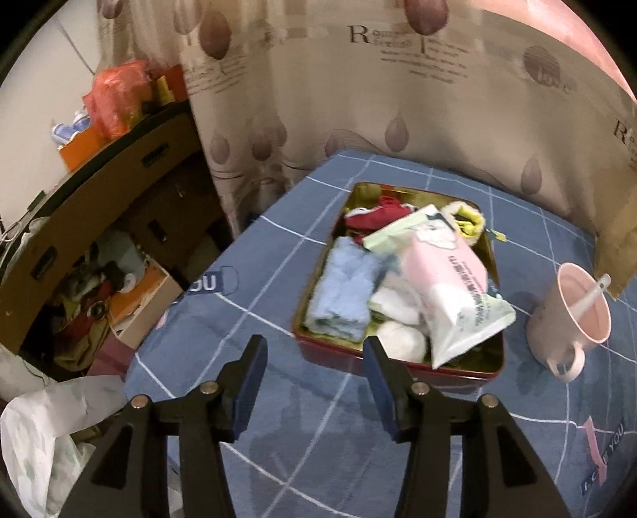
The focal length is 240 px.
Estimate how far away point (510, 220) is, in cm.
30.7
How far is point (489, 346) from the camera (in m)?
0.175
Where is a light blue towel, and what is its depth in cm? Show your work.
Pixel: (337, 308)
Opposite edges: (319, 280), (369, 299)
Apparent size = sqrt((369 - 319)^2 + (299 - 280)^2) = 53 px
Physical size: about 4.9 cm
Distance = focal length * physical size / apparent size = 240 * 4.9 / 53 = 22.2 cm
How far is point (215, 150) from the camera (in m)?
0.490
